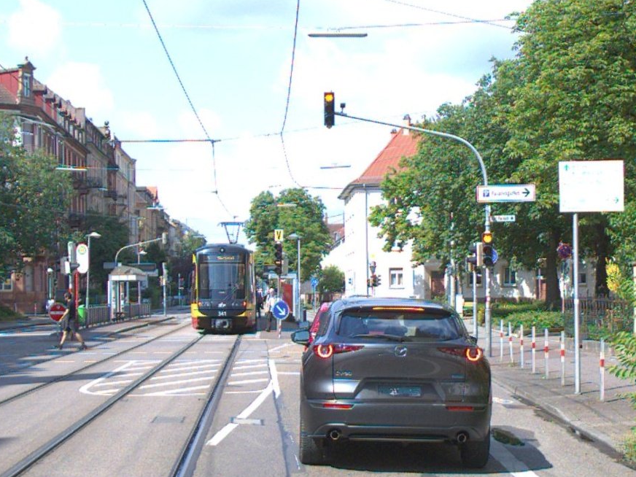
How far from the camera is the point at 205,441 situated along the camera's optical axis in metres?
12.2

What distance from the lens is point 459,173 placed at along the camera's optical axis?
163ft

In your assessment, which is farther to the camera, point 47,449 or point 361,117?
point 361,117

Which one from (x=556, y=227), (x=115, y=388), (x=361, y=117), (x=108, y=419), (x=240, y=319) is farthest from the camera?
(x=556, y=227)

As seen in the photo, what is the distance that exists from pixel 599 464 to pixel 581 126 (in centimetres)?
2658

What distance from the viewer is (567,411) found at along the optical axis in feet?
53.5

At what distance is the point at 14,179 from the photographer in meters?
75.7

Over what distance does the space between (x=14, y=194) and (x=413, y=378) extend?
216ft

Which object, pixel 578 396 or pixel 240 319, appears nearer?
pixel 578 396

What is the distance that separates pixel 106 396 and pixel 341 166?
4771 centimetres

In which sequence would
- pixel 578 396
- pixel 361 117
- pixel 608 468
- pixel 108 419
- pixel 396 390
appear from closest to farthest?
pixel 396 390 → pixel 608 468 → pixel 108 419 → pixel 578 396 → pixel 361 117

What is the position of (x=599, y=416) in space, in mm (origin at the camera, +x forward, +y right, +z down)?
(15779, 3821, 2296)

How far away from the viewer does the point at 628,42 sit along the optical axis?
122 feet

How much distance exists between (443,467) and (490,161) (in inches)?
1539

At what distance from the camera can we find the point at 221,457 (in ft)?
36.5

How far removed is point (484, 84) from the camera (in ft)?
163

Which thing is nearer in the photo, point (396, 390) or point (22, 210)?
point (396, 390)

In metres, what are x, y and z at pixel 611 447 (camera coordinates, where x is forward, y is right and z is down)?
(13.11, 3.31, 2.25)

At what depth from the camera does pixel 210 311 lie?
46.6 metres

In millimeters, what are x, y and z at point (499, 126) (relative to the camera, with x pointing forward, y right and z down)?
(47748, 7372, -4320)

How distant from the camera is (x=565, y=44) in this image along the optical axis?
37.8 metres

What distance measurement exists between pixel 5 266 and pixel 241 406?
64633 millimetres

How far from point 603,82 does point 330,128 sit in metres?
10.5
